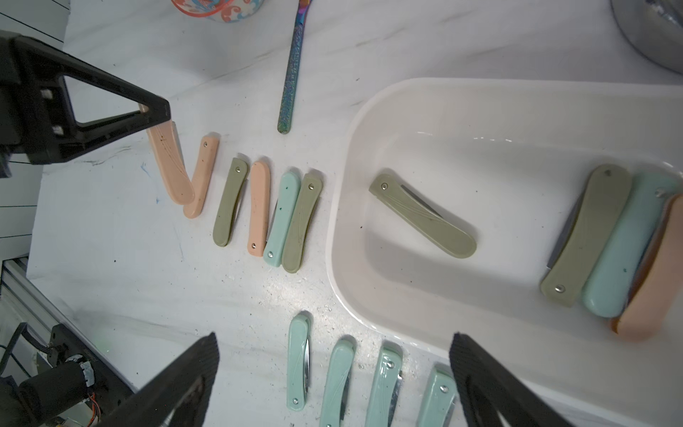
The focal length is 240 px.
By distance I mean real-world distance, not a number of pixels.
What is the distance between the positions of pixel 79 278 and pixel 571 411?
0.648 m

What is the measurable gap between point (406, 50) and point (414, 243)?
17.2 centimetres

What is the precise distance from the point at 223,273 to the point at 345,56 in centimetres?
27.3

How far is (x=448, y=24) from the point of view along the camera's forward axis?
0.218 meters

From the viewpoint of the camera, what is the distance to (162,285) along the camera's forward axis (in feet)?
1.097

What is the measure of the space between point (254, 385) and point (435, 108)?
33.6 cm

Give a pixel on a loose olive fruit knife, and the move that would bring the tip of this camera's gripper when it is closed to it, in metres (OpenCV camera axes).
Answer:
[423, 216], offset (0.082, -0.048, 0.122)

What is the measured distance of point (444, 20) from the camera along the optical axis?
0.718 ft

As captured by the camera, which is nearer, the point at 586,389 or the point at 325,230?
the point at 586,389

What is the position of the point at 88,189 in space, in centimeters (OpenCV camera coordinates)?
(-39.6, -3.6, 38.7)

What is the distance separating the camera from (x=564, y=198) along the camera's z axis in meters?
0.189

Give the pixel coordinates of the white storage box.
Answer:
[342, 237]

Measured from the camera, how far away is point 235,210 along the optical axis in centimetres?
28.9

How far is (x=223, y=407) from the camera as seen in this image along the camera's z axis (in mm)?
300

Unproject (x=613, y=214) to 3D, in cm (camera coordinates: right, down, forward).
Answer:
(20.2, 0.1, 17.2)

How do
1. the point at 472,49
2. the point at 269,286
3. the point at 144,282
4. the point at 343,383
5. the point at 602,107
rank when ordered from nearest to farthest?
the point at 602,107 → the point at 472,49 → the point at 343,383 → the point at 269,286 → the point at 144,282

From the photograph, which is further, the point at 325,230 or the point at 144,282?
the point at 144,282

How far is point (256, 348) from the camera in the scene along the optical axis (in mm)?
284

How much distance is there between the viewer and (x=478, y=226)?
209mm

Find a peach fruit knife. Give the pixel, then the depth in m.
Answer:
[170, 166], 0.225 m
